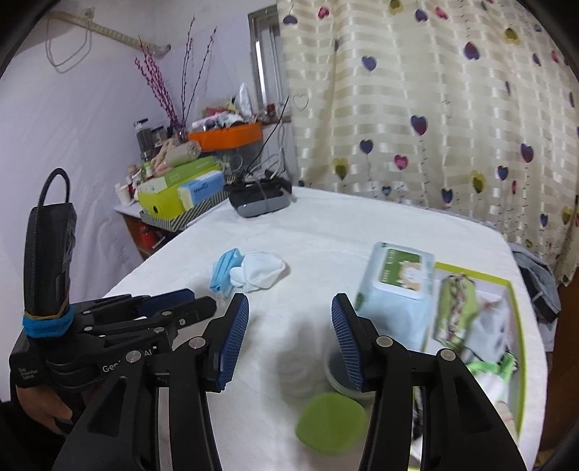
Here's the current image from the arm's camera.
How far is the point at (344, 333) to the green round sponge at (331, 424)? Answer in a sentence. distance from the point at (344, 333) to the green round sponge at (331, 424) is roughly 0.095m
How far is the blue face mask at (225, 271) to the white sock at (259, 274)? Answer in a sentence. distance from the blue face mask at (225, 271) to the white sock at (259, 274) is roughly 0.055m
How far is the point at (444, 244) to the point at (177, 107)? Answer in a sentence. distance from the point at (444, 244) to the point at (177, 107) is roughly 1.140m
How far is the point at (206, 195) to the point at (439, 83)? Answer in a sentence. distance from the point at (206, 195) to the point at (439, 83) is roughly 0.741m
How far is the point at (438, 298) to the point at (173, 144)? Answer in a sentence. distance from the point at (438, 298) to the point at (173, 144) is roughly 1.108m
